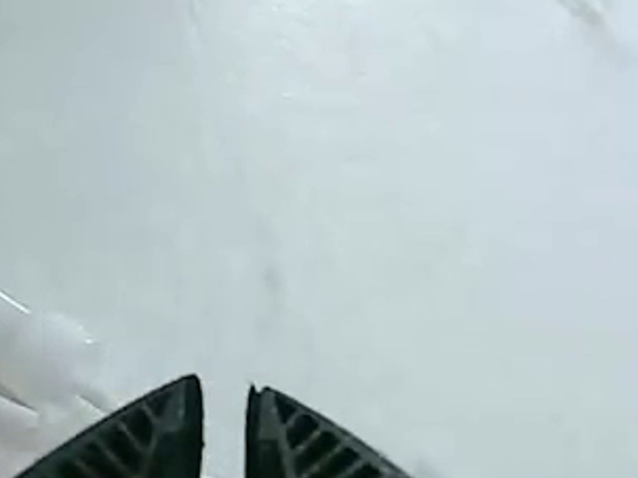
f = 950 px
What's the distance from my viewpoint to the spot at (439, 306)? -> 0.311 metres
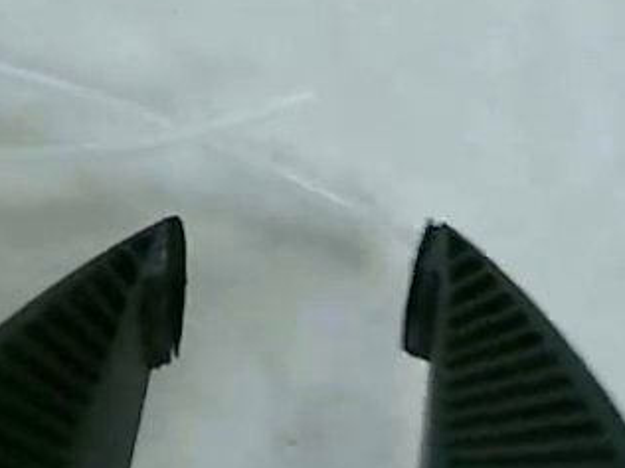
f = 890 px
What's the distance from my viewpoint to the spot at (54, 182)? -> 0.158 metres
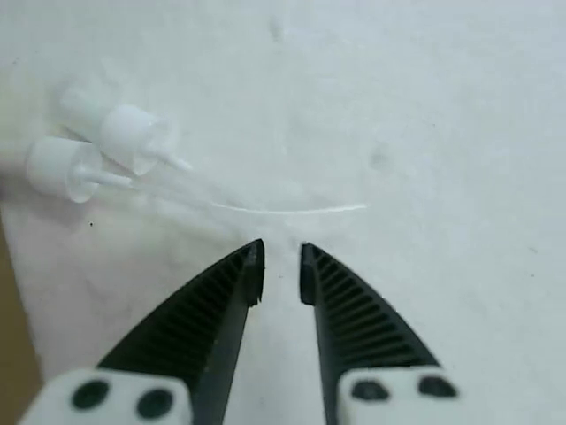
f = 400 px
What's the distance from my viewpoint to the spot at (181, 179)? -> 0.184 metres
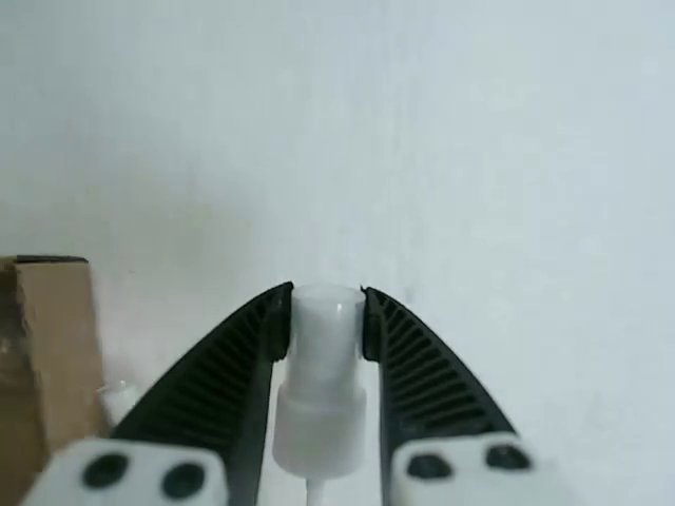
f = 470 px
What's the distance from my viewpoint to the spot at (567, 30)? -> 0.216 metres
